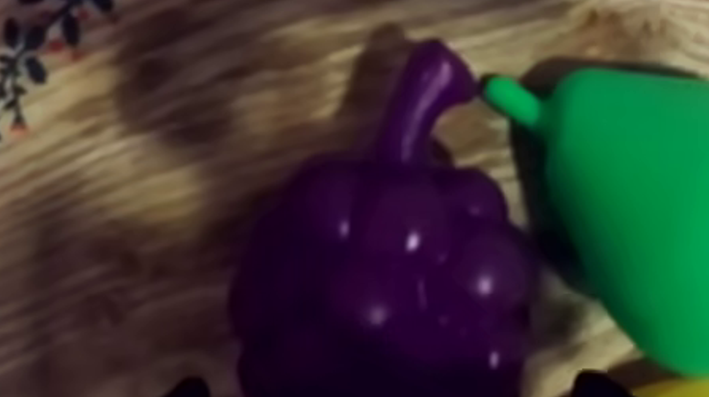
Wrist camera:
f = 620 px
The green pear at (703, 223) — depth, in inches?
The depth is 4.5 in.
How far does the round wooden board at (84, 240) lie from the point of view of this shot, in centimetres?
I'd estimate 16.0 cm.
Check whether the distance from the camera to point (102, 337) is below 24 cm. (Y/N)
Y
